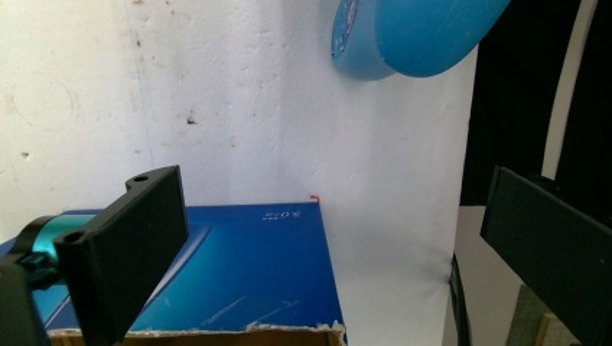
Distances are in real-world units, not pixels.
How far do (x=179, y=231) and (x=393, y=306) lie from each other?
1.020ft

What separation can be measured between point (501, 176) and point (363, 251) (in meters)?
0.25

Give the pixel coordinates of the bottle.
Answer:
(404, 36)

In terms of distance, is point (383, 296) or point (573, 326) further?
point (383, 296)

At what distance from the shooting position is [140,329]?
14.9cm

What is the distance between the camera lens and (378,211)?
31.3 cm

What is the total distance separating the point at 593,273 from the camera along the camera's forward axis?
0.06m

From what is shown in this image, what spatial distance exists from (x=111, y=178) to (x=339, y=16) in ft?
0.81

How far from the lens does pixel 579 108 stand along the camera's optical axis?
0.33 m

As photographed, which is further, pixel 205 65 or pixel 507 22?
pixel 507 22

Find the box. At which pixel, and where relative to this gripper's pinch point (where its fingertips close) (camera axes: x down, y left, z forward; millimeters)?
(246, 274), offset (60, 47, 80)

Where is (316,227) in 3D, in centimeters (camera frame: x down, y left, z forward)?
(4.3, -0.8, 25.2)

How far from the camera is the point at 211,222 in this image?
0.27 m

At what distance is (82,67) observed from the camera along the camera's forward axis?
26.5 cm

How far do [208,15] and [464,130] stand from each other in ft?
0.82

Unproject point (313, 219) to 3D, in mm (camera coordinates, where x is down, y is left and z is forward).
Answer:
(40, -6, 267)

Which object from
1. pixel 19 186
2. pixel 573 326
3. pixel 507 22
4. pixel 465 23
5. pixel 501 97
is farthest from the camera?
pixel 501 97

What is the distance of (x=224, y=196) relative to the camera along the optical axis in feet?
0.99

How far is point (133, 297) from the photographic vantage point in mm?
72
